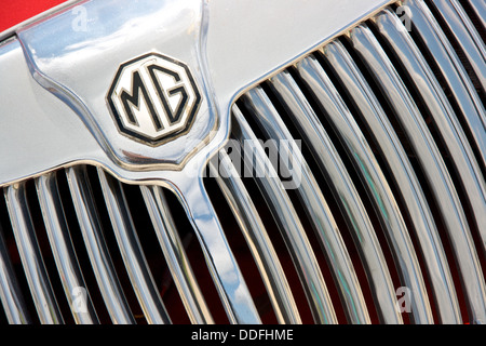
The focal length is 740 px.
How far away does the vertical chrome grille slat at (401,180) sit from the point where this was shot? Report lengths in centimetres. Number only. 42.8
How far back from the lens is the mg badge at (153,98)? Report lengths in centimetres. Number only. 41.0
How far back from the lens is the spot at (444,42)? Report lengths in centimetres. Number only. 44.2
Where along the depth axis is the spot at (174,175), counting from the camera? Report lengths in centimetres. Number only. 41.4
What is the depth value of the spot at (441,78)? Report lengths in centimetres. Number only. 45.4
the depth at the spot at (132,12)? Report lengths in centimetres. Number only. 42.1
